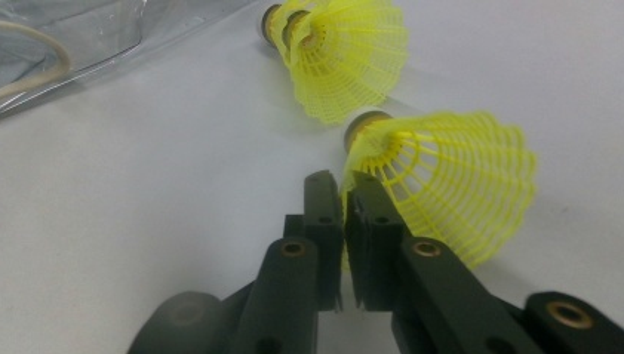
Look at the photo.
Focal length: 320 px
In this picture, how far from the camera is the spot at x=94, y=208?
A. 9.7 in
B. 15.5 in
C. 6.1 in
C. 6.1 in
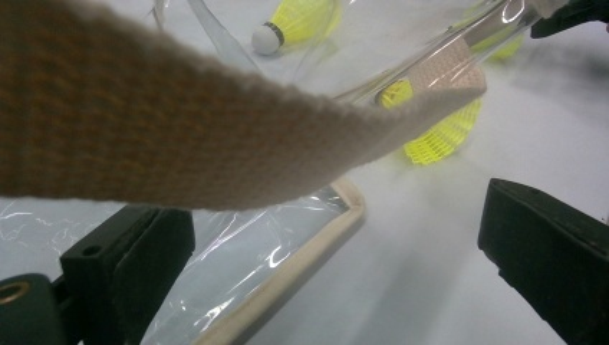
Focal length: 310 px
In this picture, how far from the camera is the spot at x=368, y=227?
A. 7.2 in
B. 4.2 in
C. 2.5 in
A. 7.2 in
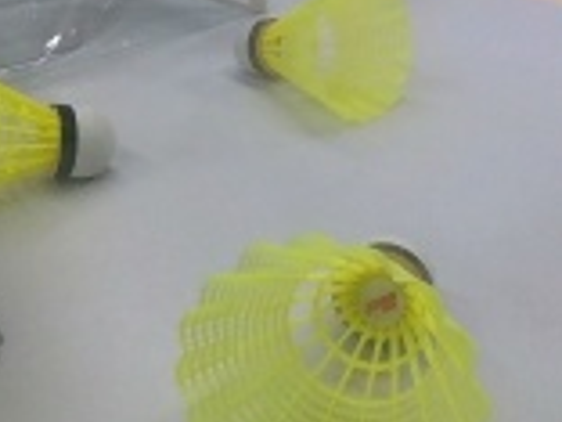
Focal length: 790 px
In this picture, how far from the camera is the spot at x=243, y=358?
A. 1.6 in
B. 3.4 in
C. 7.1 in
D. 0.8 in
C. 7.1 in
